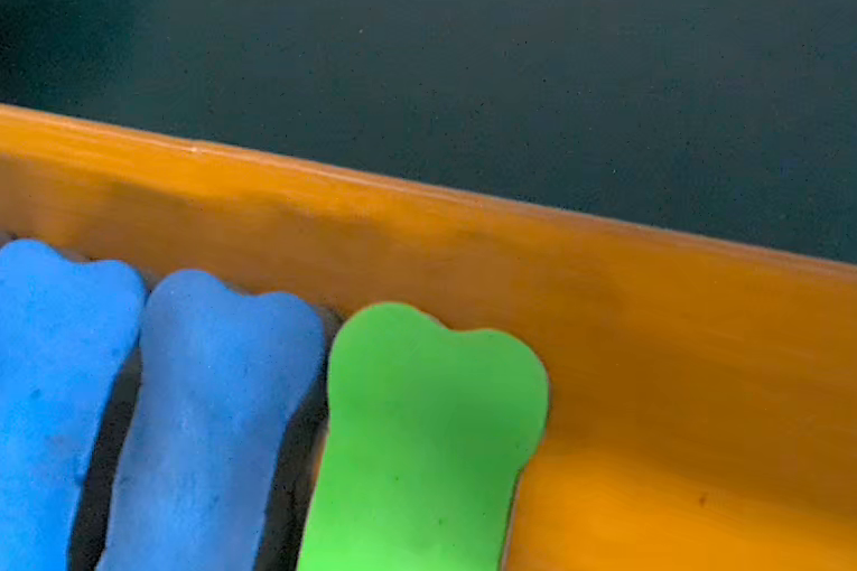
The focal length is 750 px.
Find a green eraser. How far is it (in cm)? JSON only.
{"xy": [403, 543], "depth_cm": 13.3}
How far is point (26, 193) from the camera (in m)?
0.18
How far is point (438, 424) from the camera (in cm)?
13.5
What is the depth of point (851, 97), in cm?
28.2
